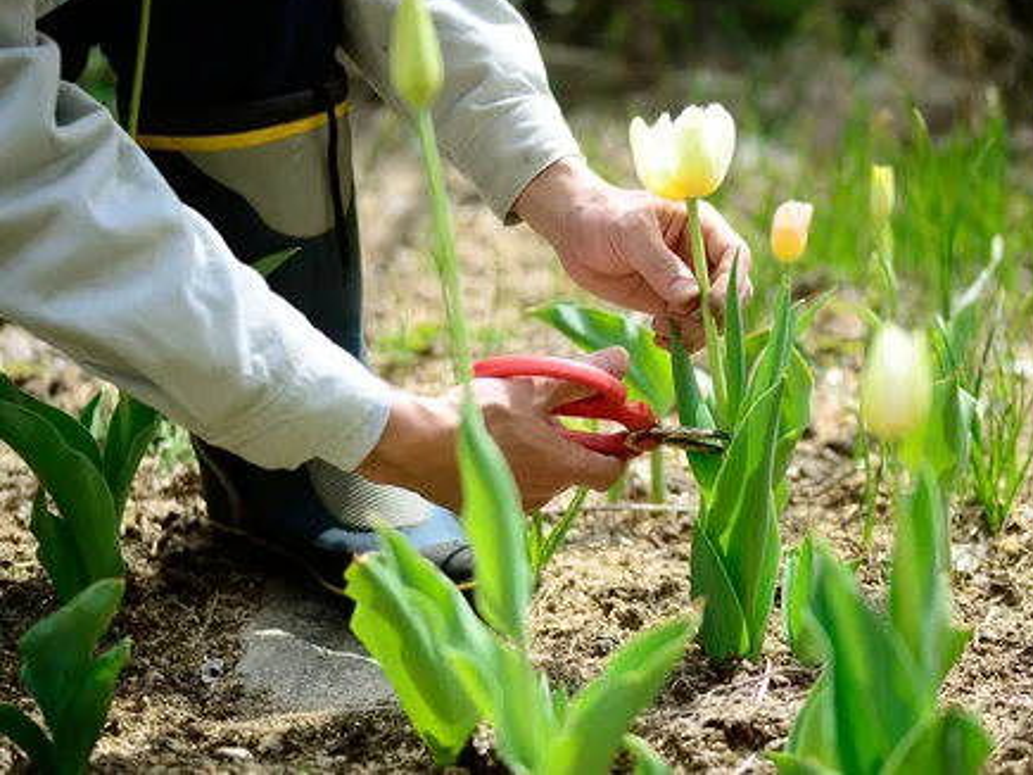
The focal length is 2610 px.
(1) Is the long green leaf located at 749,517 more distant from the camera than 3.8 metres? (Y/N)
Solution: N.
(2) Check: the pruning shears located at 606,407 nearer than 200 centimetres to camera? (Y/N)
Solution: Y.
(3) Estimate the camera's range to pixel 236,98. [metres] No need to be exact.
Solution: Around 1.83 metres.
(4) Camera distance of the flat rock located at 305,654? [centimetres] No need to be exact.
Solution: Around 182 centimetres.
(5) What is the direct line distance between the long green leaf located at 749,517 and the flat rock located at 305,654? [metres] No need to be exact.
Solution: Around 0.36 metres.
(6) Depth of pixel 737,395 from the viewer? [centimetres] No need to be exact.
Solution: Around 169 centimetres.
